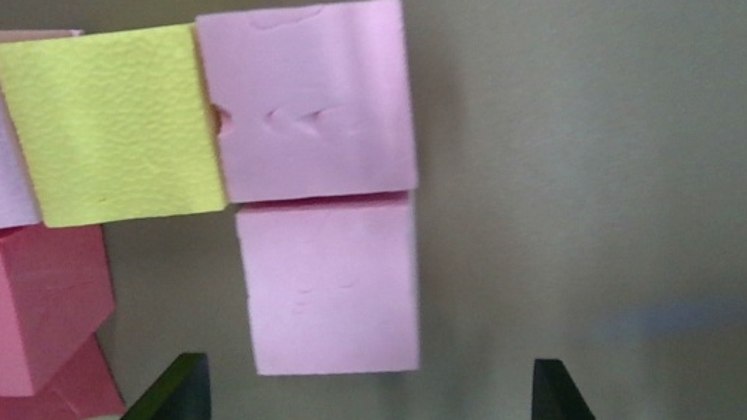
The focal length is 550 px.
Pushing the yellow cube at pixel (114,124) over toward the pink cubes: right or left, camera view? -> right
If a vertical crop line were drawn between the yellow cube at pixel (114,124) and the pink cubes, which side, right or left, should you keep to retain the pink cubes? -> right
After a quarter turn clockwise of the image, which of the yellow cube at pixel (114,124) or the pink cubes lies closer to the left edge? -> the pink cubes
